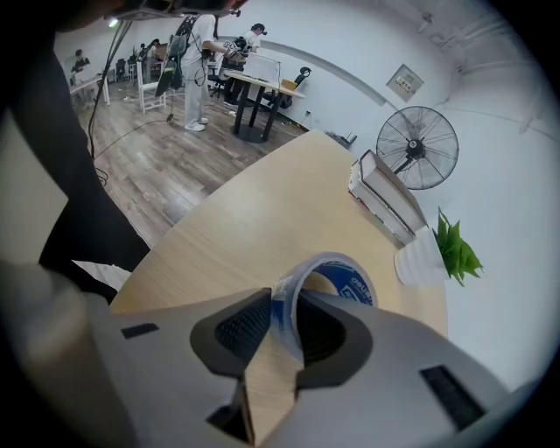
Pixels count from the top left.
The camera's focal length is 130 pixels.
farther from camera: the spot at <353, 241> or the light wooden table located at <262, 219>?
The spot at <353, 241>, it's more distant.
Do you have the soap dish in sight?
no
